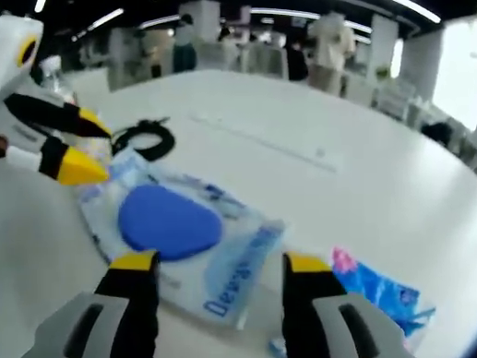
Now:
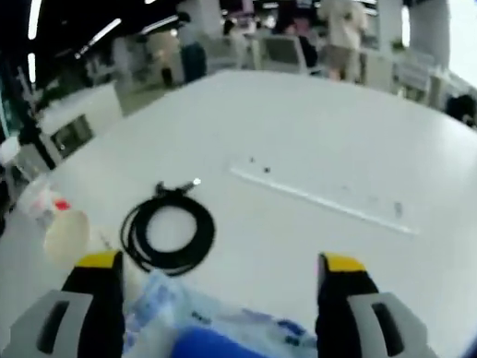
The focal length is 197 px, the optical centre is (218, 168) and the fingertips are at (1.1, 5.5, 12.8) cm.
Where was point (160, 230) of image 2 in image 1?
[136, 140]
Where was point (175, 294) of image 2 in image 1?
[139, 165]
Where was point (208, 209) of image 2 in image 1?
[172, 134]
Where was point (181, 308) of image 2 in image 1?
[141, 173]
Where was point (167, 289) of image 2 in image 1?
[135, 159]
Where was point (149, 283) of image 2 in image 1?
[123, 155]
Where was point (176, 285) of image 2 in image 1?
[141, 158]
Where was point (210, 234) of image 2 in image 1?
[171, 143]
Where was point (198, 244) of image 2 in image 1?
[161, 146]
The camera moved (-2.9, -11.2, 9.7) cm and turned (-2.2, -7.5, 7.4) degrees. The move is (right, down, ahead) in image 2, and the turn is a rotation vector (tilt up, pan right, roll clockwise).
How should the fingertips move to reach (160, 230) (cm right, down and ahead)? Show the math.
Same point in image 1: (136, 140)
Lens distortion: small
Corrected for the turn = (136, 140) rotated by (2.2, 7.5, -7.4) degrees = (161, 142)
Parallax in y = 142 - 230 = -88 px
Pixels from centre = 142 - 168 = -26 px
Depth = (focal length * move down - pixels from centre * move ahead) / parallax = (197 * (-11.2) - (-26) * 9.7) / (-88) = (-2206.4 - (-252.2)) / (-88) = -1954.2 / (-88) = 22.2 cm
Right of the camera ~ -7.1 cm
Down from the camera ~ 7.5 cm
Offset = (right, down, depth) - fingertips = (-7.1, 7.5, 22.2) - (1.1, 5.5, 12.8) = (-8.2, 2.0, 9.4) cm
If I closed now, would that point be between the fingertips? no
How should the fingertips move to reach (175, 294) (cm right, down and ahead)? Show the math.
Same point in image 1: (139, 165)
Lens distortion: too large to triangulate
Estimated depth ~ 14.0 cm
Right of the camera ~ -3.7 cm
Down from the camera ~ 10.8 cm
Offset = (right, down, depth) - fingertips = (-3.7, 10.8, 14.0) - (1.1, 5.5, 12.8) = (-4.8, 5.3, 1.2) cm
If I closed now, would that point be between the fingertips? no
